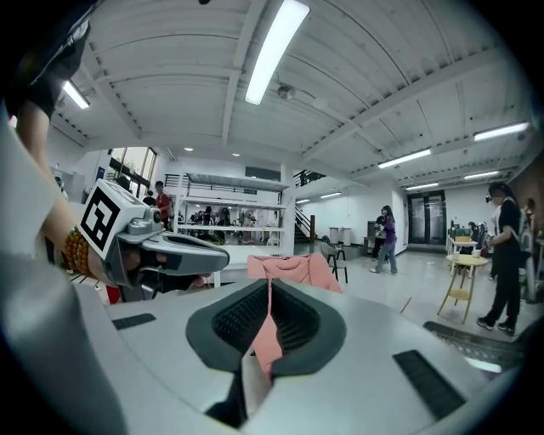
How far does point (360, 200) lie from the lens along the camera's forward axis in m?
4.66

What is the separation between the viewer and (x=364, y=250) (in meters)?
4.28

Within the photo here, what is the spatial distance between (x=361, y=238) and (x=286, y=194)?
399.1 centimetres

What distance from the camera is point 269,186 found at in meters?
2.60

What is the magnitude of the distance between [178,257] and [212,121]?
110.68 inches

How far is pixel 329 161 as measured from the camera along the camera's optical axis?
336.7cm

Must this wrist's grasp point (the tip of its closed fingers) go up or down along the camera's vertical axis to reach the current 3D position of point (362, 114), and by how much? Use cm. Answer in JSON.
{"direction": "up", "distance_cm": 173.1}

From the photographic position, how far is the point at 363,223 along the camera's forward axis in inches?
178.29

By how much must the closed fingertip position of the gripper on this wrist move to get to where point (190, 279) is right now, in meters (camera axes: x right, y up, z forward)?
(-0.109, -0.039, 0.052)

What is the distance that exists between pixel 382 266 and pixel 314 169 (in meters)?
3.10

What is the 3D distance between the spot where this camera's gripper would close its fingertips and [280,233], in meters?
2.91

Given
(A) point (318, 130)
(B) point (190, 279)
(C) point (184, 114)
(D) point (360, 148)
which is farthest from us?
(D) point (360, 148)

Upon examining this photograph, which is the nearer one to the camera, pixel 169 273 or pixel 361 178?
pixel 169 273

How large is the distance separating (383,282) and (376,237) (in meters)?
1.89

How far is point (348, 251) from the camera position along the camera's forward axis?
4.01m

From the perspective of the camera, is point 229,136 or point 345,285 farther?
point 229,136

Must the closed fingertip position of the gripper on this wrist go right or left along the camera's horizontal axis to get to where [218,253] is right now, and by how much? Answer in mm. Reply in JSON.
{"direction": "left", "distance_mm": 59}

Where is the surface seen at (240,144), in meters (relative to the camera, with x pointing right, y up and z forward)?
(-0.679, 1.641, 2.666)

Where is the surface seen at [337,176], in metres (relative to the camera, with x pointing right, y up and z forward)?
(2.113, 1.268, 3.744)

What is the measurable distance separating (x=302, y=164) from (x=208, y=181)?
7.750ft

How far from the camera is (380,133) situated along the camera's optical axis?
1854 mm

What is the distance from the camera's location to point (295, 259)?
3.224 feet

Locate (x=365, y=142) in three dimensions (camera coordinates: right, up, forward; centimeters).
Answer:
(210.7, 165.0, 226.1)

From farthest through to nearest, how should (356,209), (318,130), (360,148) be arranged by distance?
(356,209) → (360,148) → (318,130)

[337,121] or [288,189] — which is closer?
[337,121]

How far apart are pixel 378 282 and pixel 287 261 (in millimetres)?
2508

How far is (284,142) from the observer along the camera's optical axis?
8.985 feet
